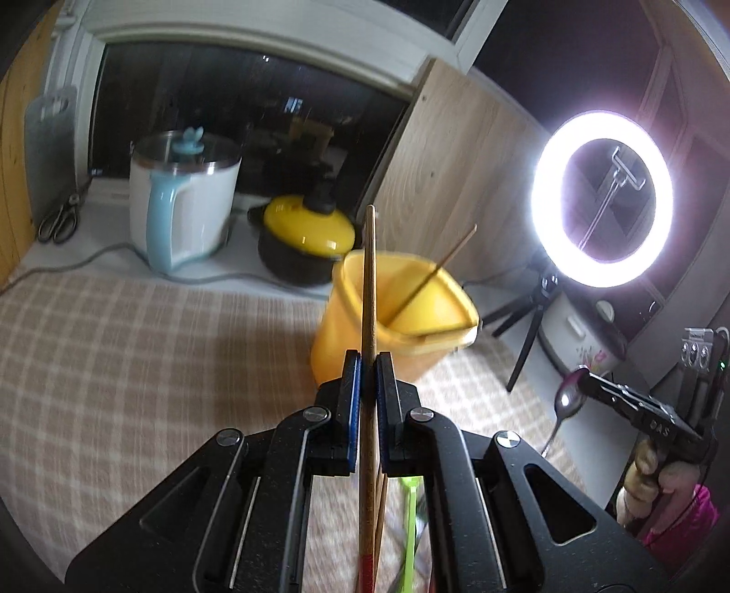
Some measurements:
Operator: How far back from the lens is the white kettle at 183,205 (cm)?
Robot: 27.8 cm.
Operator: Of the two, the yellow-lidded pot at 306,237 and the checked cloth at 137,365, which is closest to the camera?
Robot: The checked cloth.
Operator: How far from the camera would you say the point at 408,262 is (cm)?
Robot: 31.5 cm.
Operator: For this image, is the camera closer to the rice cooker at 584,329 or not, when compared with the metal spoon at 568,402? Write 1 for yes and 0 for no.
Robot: 0
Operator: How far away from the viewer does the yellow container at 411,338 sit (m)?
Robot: 0.212 m.
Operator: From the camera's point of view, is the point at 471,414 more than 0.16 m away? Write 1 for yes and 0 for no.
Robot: 1
